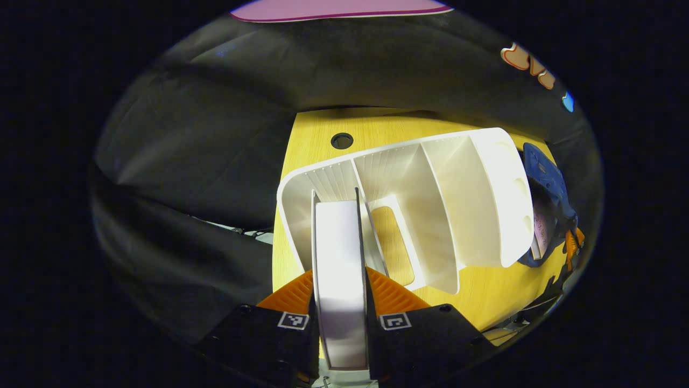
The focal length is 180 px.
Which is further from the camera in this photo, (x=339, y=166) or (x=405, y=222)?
(x=405, y=222)

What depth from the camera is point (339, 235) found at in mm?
110

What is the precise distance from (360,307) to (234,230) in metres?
0.540

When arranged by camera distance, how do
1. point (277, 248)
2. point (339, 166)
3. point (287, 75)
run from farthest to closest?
point (277, 248) → point (287, 75) → point (339, 166)

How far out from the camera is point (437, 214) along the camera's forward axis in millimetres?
193

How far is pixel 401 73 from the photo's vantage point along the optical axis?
0.667ft

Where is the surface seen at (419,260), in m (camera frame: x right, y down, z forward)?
(0.147, 0.141, 0.293)

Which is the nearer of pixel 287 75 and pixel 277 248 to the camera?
pixel 287 75

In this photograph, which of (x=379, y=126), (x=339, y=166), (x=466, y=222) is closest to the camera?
(x=339, y=166)

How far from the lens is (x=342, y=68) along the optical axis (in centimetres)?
19.6

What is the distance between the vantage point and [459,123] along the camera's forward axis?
1.222 ft

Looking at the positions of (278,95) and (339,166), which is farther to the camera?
(278,95)

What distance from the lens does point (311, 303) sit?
84 millimetres

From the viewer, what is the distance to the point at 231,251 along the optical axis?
0.452 metres

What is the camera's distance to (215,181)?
0.330 meters

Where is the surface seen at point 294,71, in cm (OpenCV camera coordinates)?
(-7.8, -22.3, 19.3)

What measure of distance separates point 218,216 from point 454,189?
598 millimetres

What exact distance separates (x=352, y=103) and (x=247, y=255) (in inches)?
24.46

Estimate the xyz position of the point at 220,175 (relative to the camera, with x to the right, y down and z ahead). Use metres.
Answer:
(-0.293, -0.058, 0.331)

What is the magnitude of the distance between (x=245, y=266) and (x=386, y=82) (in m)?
0.746

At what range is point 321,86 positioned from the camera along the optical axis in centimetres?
24.5

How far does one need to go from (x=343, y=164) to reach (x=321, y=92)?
0.696ft

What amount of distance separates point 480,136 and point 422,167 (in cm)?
10.9
